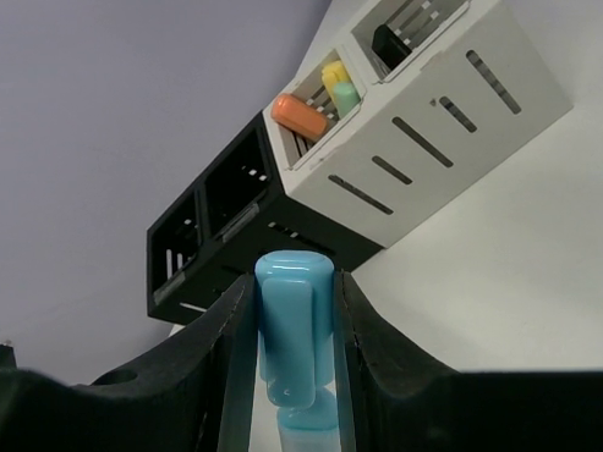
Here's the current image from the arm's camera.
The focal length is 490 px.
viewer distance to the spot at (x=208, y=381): 7.9 centimetres
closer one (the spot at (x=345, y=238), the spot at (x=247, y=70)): The spot at (x=345, y=238)
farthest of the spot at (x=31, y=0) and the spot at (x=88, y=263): The spot at (x=88, y=263)
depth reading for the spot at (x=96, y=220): 60.1 centimetres
